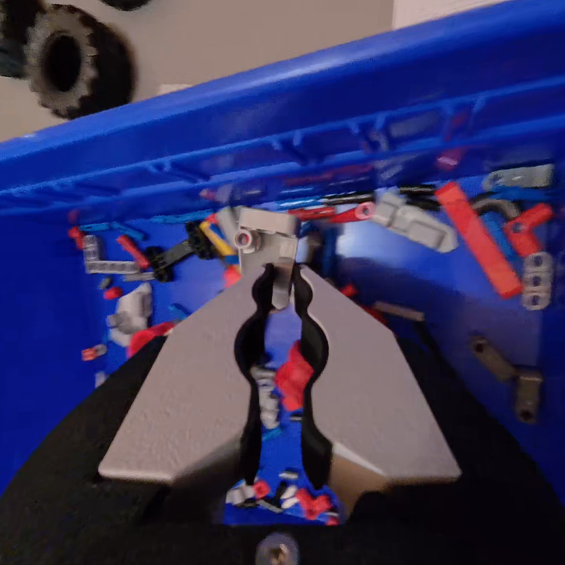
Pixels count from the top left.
(1) How far away from the viewer does the grey curved panel located at (410, 223) sit?
Solution: 16.6 cm
(2) Which has the larger depth value, the long red beam located at (475, 245) or the big blue plastic bin located at (316, 99)?
Solution: the long red beam
(3) Estimate how far from the lens pixel (218, 326) is.
Solution: 10.0 cm
(4) Work out which of pixel (362, 555) and pixel (561, 131) is closer to the camera.
Solution: pixel (362, 555)
(5) Is distance camera to pixel (503, 151) smaller than 6 cm? (Y/N)
Solution: N
